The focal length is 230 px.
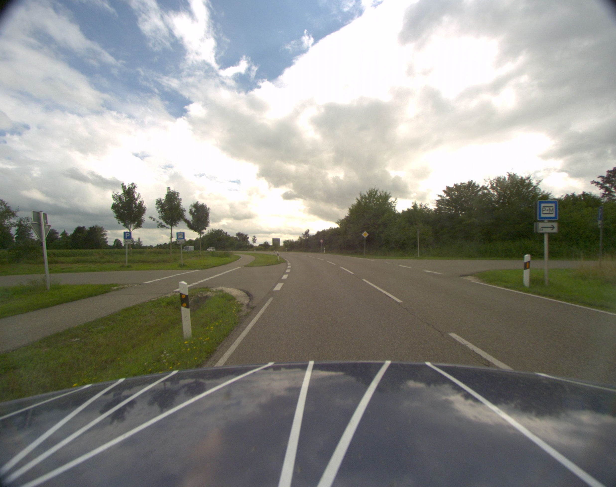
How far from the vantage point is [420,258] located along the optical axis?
2060 cm

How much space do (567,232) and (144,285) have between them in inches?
1225

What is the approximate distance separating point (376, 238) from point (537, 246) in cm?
1666

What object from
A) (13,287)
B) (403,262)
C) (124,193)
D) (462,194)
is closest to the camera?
(13,287)

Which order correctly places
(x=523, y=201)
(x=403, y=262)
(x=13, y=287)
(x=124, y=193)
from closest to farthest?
(x=13, y=287)
(x=403, y=262)
(x=523, y=201)
(x=124, y=193)

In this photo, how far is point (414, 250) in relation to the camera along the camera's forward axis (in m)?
25.1

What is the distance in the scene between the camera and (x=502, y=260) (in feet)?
57.8

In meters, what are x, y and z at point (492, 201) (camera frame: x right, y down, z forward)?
(19.33, -4.41, 23.46)

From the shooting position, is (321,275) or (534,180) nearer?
(321,275)

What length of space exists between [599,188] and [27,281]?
44.2 meters

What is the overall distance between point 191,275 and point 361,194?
2646cm

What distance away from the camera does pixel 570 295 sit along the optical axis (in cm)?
600

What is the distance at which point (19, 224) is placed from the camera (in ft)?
62.7

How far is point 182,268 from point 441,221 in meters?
27.7

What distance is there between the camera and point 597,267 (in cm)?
911

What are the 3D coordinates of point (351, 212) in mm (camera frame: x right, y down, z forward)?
(6600, -4629, 34110)

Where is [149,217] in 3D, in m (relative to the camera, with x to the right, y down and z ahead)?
(-14.47, -2.35, 21.00)

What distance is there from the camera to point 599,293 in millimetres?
6494

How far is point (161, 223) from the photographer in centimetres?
2156

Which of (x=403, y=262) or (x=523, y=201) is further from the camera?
(x=523, y=201)

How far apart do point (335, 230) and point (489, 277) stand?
37609mm

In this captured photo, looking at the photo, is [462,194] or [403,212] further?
[403,212]

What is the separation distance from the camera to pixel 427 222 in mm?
27423
